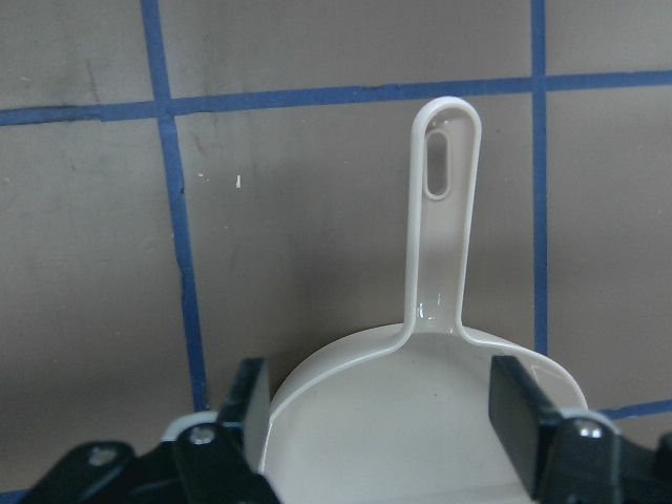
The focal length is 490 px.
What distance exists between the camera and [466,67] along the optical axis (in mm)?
313

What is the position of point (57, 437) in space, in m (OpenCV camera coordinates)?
(-0.185, 0.121, 0.316)

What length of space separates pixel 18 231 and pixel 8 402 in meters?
0.110

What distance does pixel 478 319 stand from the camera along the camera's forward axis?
0.339 meters

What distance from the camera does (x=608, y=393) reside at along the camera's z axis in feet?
1.178

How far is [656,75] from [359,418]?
0.307 m

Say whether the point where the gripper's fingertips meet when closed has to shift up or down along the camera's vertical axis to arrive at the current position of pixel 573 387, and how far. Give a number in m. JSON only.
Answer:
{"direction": "down", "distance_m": 0.043}

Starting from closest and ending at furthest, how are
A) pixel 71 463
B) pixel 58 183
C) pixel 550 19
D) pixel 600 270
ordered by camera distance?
pixel 71 463
pixel 58 183
pixel 550 19
pixel 600 270

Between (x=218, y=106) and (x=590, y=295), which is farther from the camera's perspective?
(x=590, y=295)

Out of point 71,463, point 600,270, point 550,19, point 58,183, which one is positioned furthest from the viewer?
point 600,270

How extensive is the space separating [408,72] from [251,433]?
0.834 feet

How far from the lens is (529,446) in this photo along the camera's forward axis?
0.381ft

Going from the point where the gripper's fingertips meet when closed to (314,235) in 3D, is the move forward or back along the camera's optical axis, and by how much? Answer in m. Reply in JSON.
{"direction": "forward", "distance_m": 0.158}

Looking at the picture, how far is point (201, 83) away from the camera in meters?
0.296

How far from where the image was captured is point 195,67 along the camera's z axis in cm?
29.4

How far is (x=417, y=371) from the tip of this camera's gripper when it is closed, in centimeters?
18.7

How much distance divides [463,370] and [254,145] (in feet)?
0.677

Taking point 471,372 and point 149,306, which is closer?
point 149,306

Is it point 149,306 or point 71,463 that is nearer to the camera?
point 71,463

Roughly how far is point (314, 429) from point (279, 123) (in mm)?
204

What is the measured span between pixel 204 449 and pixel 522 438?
76 mm

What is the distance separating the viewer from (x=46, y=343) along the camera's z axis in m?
0.307

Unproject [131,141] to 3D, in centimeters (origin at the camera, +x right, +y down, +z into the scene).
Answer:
(-12.8, -6.6, 29.6)

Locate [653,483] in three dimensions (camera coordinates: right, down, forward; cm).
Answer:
(6.0, 4.5, 9.5)

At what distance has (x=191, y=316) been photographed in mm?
315

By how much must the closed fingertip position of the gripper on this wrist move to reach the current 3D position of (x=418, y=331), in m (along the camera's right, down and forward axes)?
(0.032, 0.008, 0.128)

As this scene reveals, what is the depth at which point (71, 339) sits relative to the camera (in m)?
0.308
